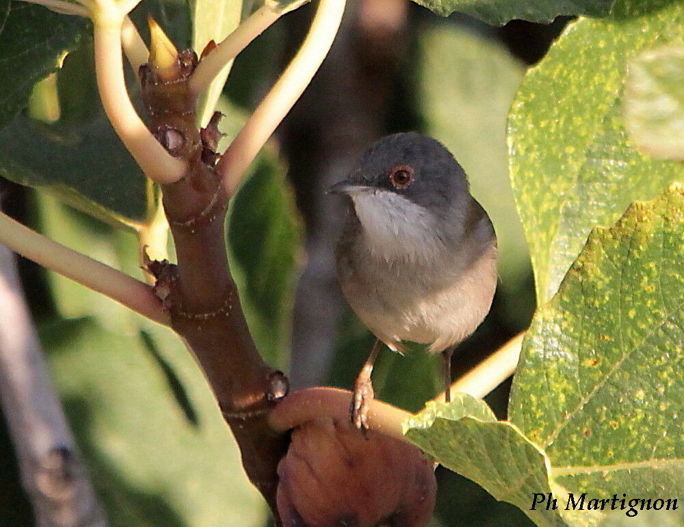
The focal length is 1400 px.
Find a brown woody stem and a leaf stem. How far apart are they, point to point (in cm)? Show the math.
Brown woody stem: pixel (208, 277), depth: about 42.8 cm
Leaf stem: pixel (124, 106), depth: about 39.3 cm
Gap in the image plane: about 5.2 cm
Depth gap = 42.8 - 39.3 = 3.5 cm
Distance = sqrt(gap in the image plane^2 + depth gap^2) = sqrt(5.2^2 + 3.5^2) = 6.3 cm
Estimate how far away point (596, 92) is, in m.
0.48
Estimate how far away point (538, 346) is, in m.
0.40
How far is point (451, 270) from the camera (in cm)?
63.0
